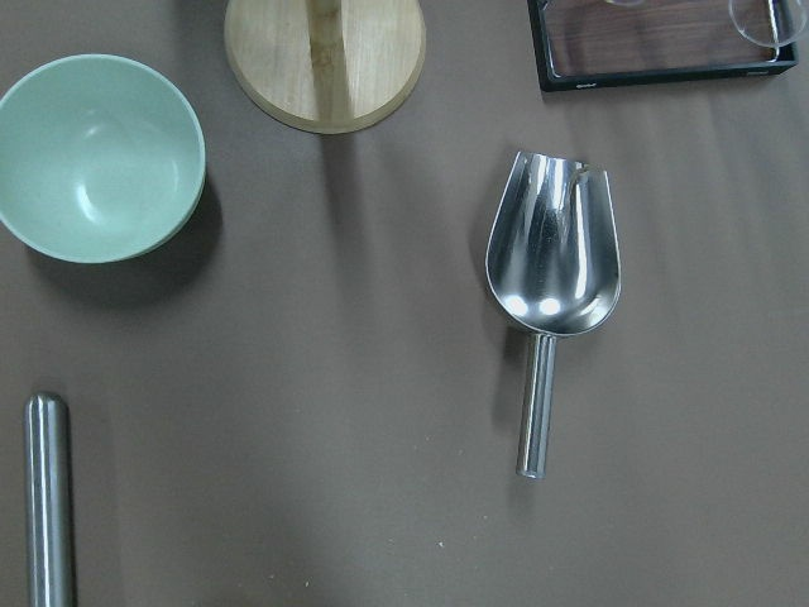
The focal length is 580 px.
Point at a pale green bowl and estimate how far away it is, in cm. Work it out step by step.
Pixel: (103, 146)
Edge pixels: (102, 55), (102, 261)
Size in the image = 261 − 55 = 206 px
Actual size ≈ 13.2 cm
Depth = focal length × actual size ÷ size in the image = 580 × 13.2 ÷ 206 = 37.2 cm
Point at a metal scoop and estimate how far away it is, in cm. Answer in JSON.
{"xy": [551, 256], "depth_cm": 42.5}
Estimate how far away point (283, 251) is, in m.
0.43
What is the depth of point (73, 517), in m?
0.40
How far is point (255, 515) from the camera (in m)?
0.41
